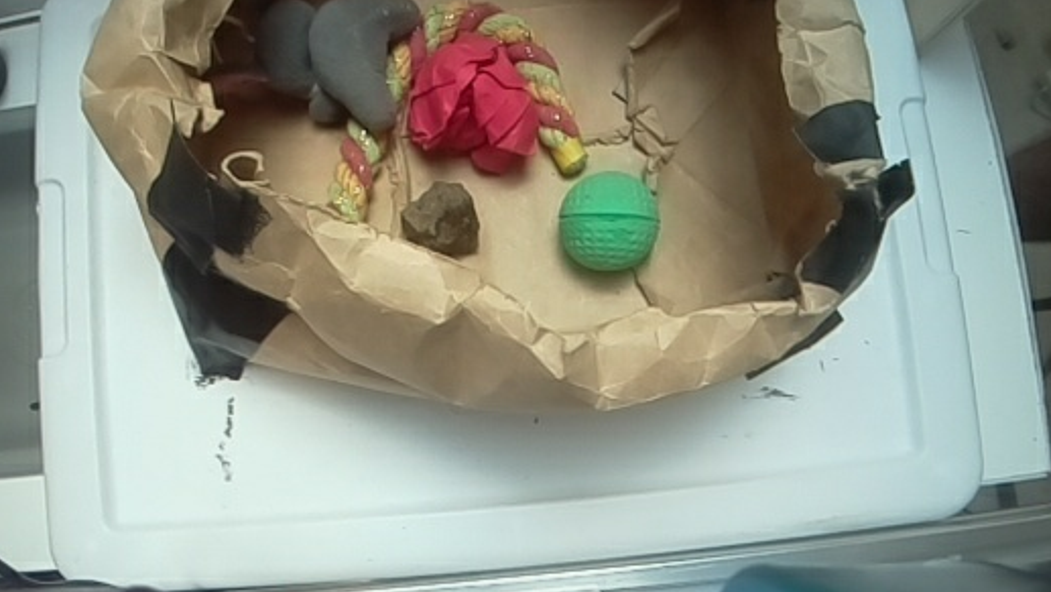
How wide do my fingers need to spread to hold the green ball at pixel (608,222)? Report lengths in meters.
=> 0.039 m
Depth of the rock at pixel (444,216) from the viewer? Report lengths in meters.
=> 0.265 m
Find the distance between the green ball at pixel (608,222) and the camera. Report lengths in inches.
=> 10.1 in
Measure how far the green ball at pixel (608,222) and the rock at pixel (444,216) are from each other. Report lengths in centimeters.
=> 6.4 cm
